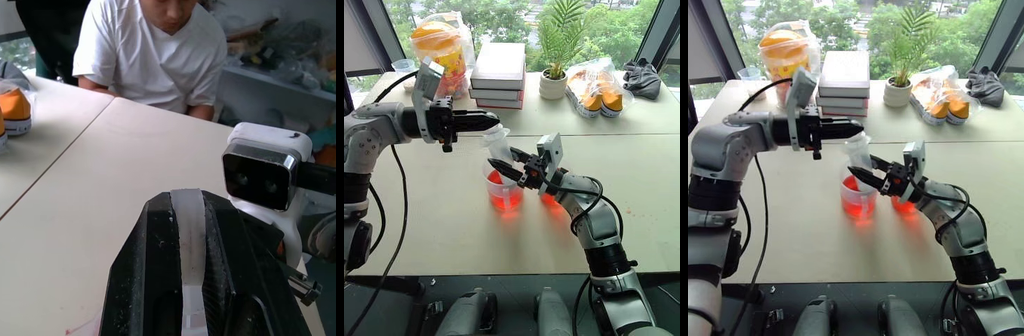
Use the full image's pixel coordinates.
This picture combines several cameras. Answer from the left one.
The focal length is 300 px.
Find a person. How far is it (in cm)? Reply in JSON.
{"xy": [151, 47], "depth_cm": 88.4}
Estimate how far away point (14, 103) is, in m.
0.474
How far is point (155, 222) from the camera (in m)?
0.077
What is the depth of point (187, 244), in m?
0.081
